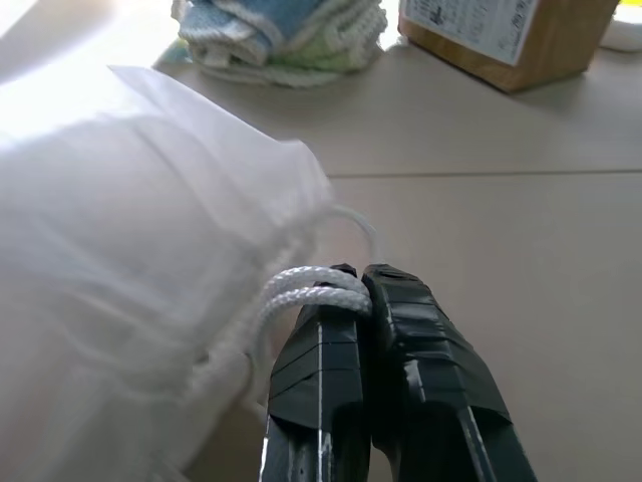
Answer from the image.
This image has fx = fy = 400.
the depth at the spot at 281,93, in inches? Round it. About 10 in from the camera.
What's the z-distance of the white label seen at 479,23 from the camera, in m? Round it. Depth: 0.25 m.
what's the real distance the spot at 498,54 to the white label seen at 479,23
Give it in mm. Estimated: 24 mm.
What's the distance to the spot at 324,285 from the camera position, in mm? 77 mm from the camera.
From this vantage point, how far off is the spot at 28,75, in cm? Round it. 28 cm.
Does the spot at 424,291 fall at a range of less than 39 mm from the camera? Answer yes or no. No.
